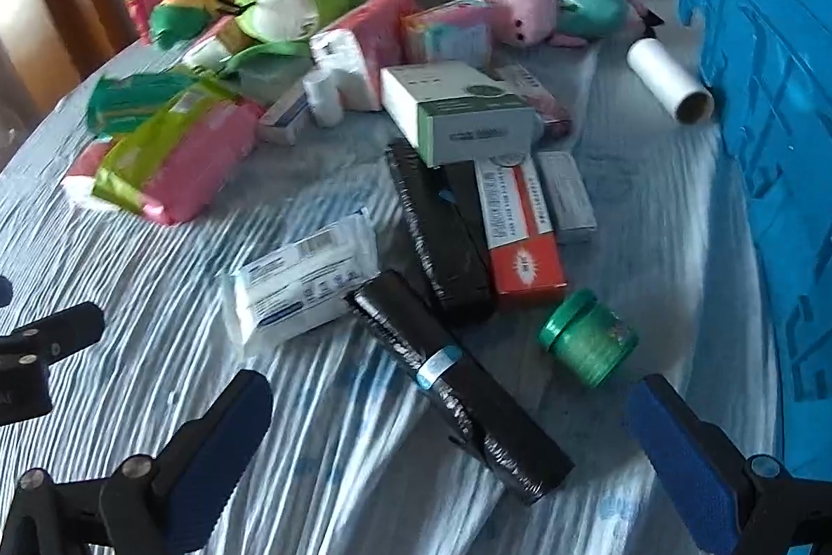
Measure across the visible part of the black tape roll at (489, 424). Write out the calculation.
True size ≈ 3.0 cm
Opposite edges: (435, 407), (481, 365)
Apparent size = √((481 − 435)² + (407 − 365)²) = 62 px
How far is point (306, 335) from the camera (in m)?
0.252
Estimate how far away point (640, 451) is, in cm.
19.3
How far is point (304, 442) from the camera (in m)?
0.213
